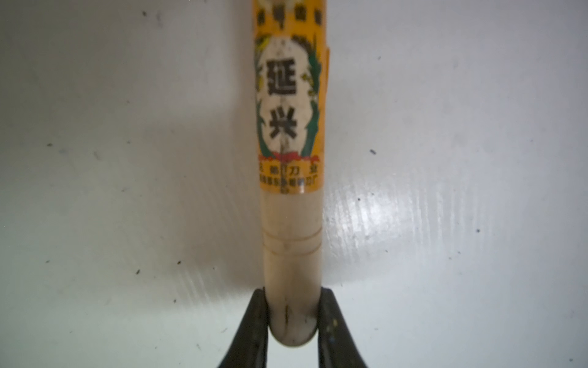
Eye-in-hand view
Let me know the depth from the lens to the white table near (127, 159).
0.079 m.
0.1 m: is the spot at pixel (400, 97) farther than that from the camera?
No.
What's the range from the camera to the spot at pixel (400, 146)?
0.082 m.
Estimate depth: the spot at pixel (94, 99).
0.073 m.
